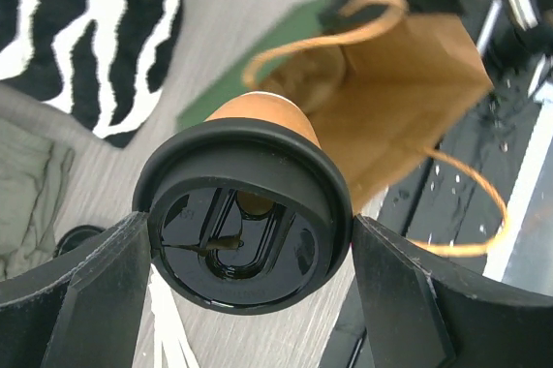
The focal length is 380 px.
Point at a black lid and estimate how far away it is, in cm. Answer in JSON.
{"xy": [248, 203], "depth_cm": 13.8}
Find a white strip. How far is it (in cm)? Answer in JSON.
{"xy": [552, 95], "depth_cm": 50.7}
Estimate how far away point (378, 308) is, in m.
0.111
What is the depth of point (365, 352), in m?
0.486
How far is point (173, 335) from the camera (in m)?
0.509
